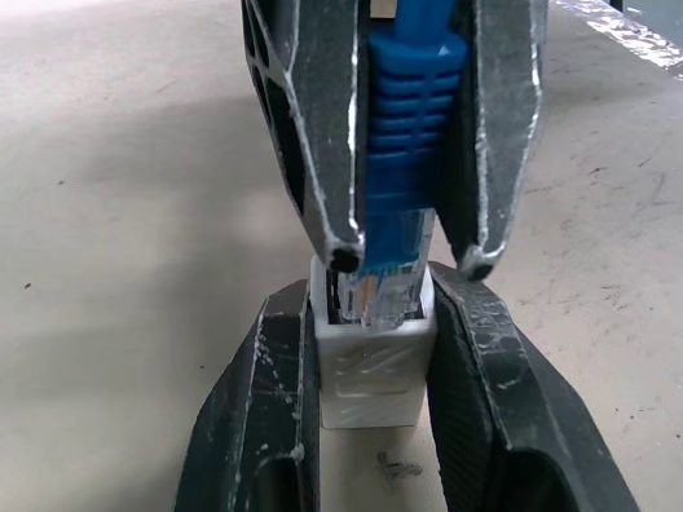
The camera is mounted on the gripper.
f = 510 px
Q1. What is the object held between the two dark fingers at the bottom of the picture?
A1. It is a white, box-shaped socket with an opening at its top.

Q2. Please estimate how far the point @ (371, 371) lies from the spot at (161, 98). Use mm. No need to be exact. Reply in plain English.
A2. 139 mm

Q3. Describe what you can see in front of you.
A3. Two pairs of worn black gripper fingers meet over a pale, scuffed surface. The upper pair holds a blue cable connector with a clear plastic tip, and the lower pair grips a white block-shaped socket. The clear tip is at the opening of the socket.

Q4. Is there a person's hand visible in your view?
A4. No, there isn't.

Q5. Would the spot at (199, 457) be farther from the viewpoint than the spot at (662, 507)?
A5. no

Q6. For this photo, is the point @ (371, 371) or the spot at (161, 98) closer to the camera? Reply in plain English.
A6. Closer: the point @ (371, 371)

